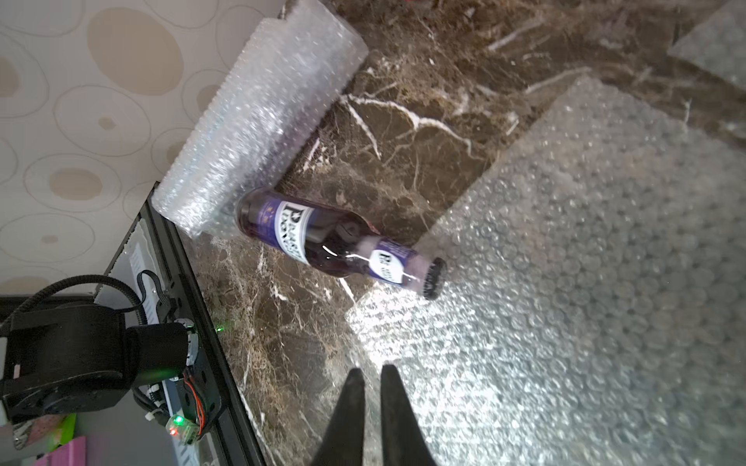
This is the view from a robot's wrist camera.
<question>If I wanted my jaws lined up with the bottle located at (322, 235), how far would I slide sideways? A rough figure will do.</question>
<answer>Left: 4 centimeters.</answer>
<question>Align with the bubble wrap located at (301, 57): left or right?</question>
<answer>Left.</answer>
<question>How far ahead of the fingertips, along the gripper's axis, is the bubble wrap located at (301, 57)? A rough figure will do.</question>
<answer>Roughly 22 centimeters.</answer>
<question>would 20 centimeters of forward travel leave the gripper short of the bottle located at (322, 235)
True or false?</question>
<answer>False.</answer>
